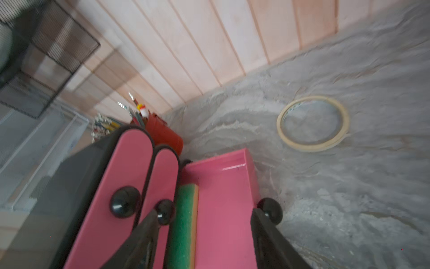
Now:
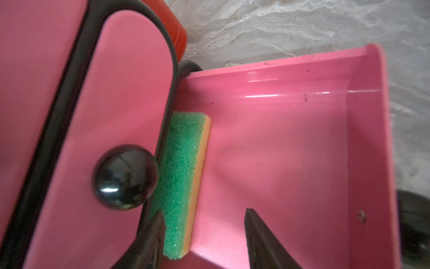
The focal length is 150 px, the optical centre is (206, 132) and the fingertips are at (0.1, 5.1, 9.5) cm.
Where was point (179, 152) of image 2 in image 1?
[183, 207]
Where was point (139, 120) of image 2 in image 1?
[167, 188]
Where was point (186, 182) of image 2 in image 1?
[188, 223]
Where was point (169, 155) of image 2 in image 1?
[178, 210]
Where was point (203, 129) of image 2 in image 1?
[194, 192]
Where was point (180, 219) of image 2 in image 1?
[187, 247]
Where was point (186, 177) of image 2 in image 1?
[188, 220]
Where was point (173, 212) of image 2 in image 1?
[182, 243]
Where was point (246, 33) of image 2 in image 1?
[212, 138]
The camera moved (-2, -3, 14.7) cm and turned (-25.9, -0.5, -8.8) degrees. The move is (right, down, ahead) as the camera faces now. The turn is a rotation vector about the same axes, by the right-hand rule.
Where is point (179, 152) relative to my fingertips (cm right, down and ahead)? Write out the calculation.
Same point in image 1: (183, 207)
Lens distortion: small, but non-square pixels can throw off triangulation
Depth ≈ 14.0 cm
Right of the camera = (x − centre x) × depth / focal length = (179 − 206) × 14.0 / 150 = -2.5 cm
Down from the camera = (y − centre y) × depth / focal length = (152 − 132) × 14.0 / 150 = 1.9 cm
From the fingertips = (right, down, depth) − fingertips = (-2.5, 1.9, 14.0) − (0.1, 5.1, 9.5) = (-2.6, -3.2, 4.5) cm
Between the fingers? no
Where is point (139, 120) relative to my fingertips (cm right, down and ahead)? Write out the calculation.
Same point in image 1: (167, 188)
Lens distortion: small
Without the rotation = (167, 188) rotated by (25.9, 0.5, 8.8) degrees = (168, 112)
Parallax in x = 168 − 139 = 29 px
Pixels from centre = 168 − 206 = -38 px
Depth = (focal length × move right − pixels from centre × move ahead) / parallax = (150 × (-2) − (-38) × 14.7) / 29 = (-300 − (-558.6)) / 29 = 258.6 / 29 = 8.9 cm
Right of the camera = (x − centre x) × depth / focal length = (139 − 206) × 8.9 / 150 = -4.0 cm
Down from the camera = (y − centre y) × depth / focal length = (120 − 132) × 8.9 / 150 = -0.7 cm
From the fingertips = (right, down, depth) − fingertips = (-4.0, -0.7, 8.9) − (0.1, 5.1, 9.5) = (-4.1, -5.8, -0.6) cm
Between the fingers? no
